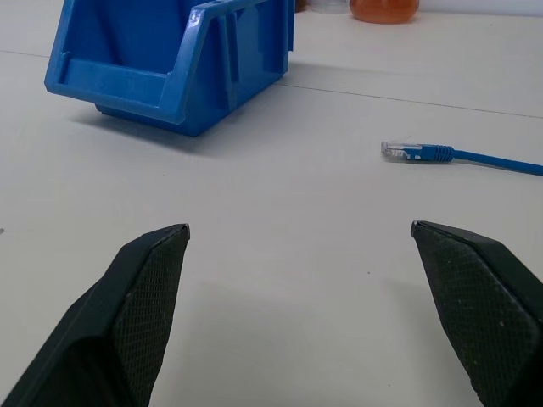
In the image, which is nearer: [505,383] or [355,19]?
[505,383]

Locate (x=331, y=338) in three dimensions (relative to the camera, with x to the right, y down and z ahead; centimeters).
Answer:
(2.2, 4.5, 11.1)

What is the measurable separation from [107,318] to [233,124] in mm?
199

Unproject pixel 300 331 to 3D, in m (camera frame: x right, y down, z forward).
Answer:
(0.012, 0.043, 0.112)

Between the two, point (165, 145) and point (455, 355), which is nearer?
point (455, 355)

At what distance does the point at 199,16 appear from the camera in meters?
0.191

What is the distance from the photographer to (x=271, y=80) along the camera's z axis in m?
0.288

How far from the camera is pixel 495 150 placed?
0.659 feet

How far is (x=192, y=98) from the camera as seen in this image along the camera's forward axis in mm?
209

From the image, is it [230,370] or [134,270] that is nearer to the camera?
[134,270]

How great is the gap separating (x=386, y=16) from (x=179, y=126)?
402mm

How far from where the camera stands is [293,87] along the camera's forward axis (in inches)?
11.43

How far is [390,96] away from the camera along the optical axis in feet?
0.883

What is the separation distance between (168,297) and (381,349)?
6.8cm

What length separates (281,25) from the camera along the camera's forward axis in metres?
0.266

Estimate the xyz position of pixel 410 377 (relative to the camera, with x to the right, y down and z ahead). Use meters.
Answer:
(0.043, 0.051, 0.097)

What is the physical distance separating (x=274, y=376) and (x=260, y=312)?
0.021 meters

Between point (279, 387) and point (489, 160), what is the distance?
6.75 inches

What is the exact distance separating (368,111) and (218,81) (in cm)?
11.2

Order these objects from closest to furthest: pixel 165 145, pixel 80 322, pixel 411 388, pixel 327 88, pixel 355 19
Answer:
pixel 80 322, pixel 411 388, pixel 165 145, pixel 327 88, pixel 355 19

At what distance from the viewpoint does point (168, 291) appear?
8.4cm

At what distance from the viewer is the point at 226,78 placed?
0.221 metres

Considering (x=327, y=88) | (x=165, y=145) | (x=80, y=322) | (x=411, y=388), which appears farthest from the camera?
(x=327, y=88)
